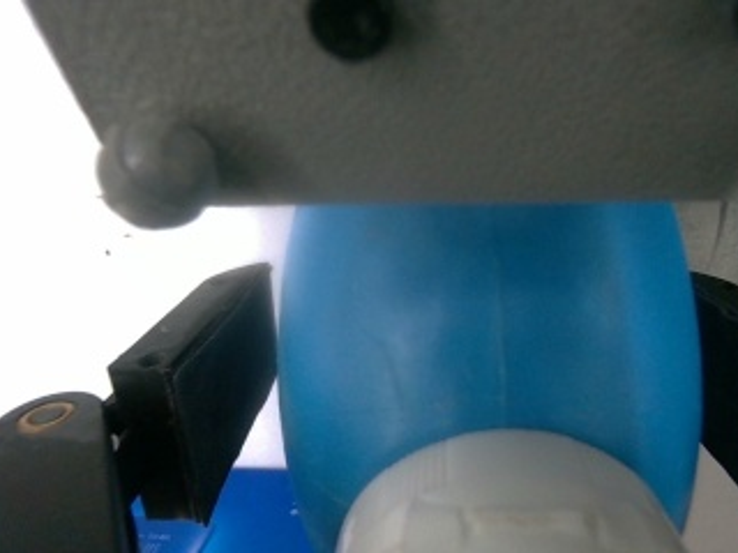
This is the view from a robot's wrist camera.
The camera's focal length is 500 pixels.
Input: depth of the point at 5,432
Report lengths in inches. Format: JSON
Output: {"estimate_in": 2.5}
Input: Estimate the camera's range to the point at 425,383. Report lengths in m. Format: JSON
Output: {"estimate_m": 0.063}
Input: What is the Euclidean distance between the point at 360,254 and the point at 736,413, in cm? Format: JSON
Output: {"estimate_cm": 6.5}
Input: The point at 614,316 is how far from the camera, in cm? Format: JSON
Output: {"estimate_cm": 6.3}
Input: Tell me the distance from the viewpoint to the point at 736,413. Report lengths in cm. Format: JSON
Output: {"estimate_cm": 7.4}
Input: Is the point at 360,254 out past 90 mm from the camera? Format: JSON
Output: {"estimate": false}
